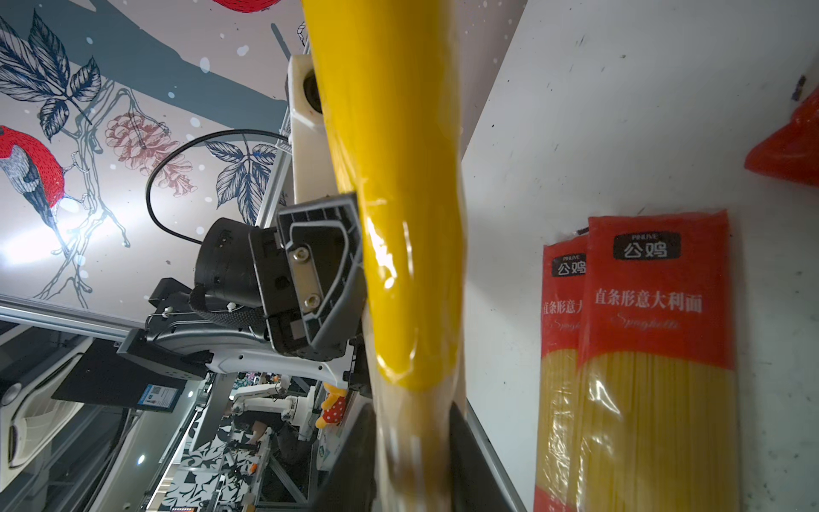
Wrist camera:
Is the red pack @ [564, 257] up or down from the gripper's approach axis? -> down
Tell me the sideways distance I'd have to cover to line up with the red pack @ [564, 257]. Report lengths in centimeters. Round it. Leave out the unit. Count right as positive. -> 16
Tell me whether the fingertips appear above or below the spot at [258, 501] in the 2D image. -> above
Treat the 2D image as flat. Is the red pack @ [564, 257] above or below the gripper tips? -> above
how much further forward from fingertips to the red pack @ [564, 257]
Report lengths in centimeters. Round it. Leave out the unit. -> 19
